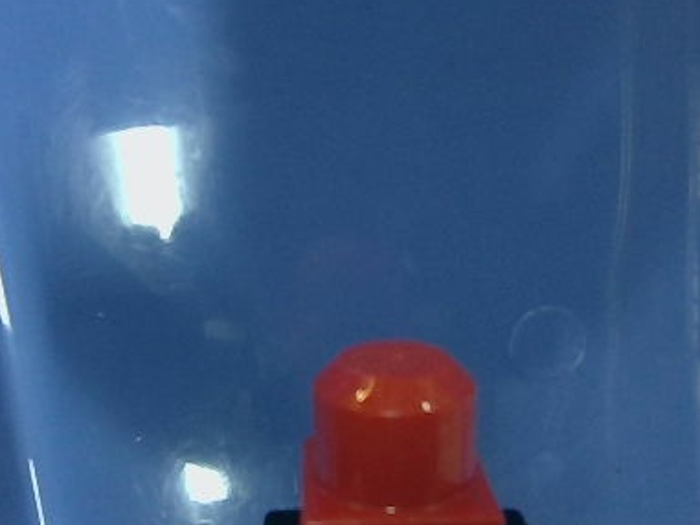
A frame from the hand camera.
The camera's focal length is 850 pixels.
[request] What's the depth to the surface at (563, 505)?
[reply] About 18.9 centimeters
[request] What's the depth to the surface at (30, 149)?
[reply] About 15.3 centimeters
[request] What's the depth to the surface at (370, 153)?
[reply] About 16.1 centimeters
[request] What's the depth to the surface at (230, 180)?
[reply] About 15.9 centimeters
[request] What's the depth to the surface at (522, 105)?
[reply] About 16.3 centimeters
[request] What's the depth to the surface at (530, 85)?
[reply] About 16.2 centimeters
